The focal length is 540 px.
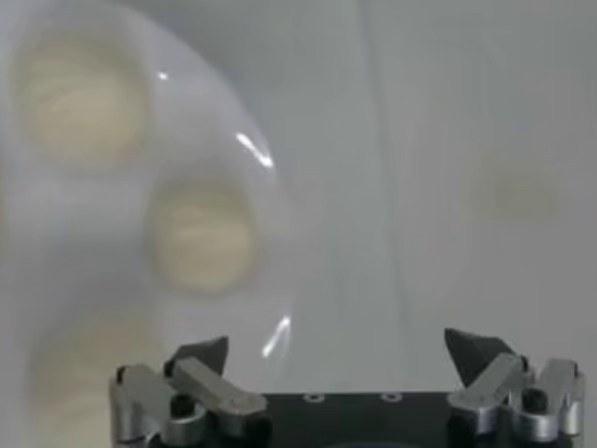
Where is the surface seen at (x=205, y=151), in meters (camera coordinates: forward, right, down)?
(0.403, -0.069, -0.054)

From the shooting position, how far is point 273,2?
50.2 centimetres

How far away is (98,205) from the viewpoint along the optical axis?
34.5 centimetres

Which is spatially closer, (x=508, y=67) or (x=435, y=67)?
(x=508, y=67)

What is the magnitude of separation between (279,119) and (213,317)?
0.191 meters

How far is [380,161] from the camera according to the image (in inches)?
22.86

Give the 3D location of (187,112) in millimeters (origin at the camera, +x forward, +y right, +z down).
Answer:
(392, -81, -81)

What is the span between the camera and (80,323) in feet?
1.060

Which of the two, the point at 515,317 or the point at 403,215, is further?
the point at 403,215

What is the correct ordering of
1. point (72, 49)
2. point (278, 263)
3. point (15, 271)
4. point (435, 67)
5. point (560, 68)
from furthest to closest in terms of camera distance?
point (435, 67)
point (560, 68)
point (278, 263)
point (72, 49)
point (15, 271)

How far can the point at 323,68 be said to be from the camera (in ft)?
1.766

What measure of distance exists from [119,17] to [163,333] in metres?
0.209

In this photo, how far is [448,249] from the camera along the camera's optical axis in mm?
539

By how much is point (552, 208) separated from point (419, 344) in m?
0.195

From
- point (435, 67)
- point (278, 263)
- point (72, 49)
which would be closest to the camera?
point (72, 49)

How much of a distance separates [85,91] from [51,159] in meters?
0.052

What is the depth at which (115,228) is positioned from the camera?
1.148ft

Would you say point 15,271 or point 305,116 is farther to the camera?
point 305,116

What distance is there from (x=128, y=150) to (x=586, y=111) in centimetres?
37.9

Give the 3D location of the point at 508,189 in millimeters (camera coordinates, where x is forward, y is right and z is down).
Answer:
(499, 199, -33)

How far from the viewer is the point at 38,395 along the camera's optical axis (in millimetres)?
298

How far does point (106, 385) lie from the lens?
32.6 centimetres

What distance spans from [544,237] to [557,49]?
0.171 meters
